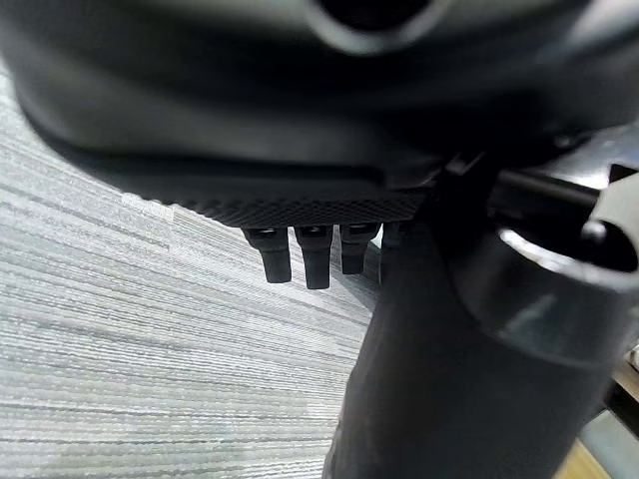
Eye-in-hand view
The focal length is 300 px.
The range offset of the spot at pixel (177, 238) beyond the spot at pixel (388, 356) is 497 mm.
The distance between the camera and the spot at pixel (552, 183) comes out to 54 mm.
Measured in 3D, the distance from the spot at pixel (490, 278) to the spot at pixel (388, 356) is 28 mm.
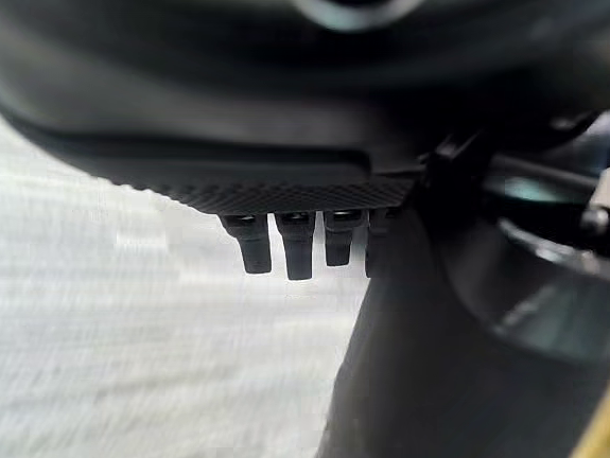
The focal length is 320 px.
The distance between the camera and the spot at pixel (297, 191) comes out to 75 mm.
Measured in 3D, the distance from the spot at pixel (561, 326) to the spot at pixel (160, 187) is 77 mm.
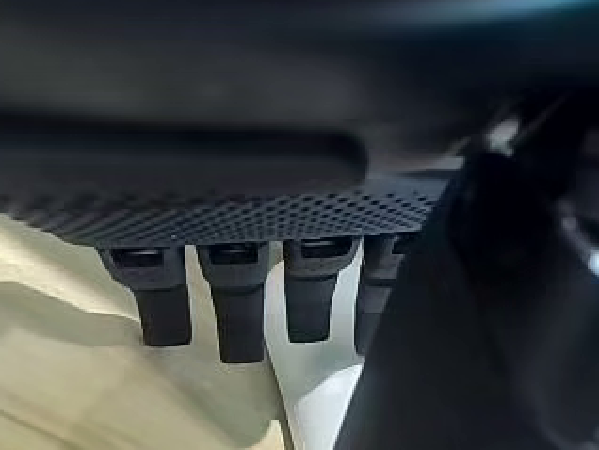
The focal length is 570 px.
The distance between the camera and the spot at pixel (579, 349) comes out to 52 mm.
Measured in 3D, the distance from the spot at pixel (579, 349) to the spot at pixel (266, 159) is 36 mm.
